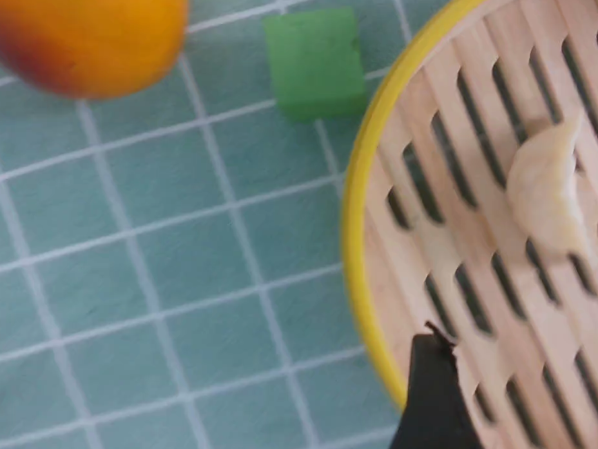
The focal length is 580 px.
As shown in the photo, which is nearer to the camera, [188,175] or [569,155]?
[569,155]

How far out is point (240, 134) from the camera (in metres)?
0.249

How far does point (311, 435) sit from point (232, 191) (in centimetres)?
11.0

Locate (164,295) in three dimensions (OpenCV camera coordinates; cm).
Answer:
(-5.7, 3.1, 25.3)

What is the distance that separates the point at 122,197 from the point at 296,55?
99 mm

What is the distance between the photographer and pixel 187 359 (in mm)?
253

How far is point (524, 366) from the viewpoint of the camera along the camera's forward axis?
0.706ft

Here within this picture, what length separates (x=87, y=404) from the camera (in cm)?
25.8

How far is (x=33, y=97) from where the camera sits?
255mm

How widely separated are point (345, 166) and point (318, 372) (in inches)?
3.50

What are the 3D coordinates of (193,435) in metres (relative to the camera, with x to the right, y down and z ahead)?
(-0.045, 0.091, 0.254)

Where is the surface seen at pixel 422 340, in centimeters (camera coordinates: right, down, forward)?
(2.3, 2.2, 10.8)

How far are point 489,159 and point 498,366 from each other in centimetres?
7.9

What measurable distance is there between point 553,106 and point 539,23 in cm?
3.1

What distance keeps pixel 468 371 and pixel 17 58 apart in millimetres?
190

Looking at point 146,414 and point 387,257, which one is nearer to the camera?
point 387,257

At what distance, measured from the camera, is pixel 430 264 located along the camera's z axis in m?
0.216

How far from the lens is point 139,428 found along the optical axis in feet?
0.841

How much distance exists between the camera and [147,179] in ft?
0.828

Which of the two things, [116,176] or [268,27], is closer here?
[268,27]

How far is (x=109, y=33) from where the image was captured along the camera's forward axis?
0.198 m
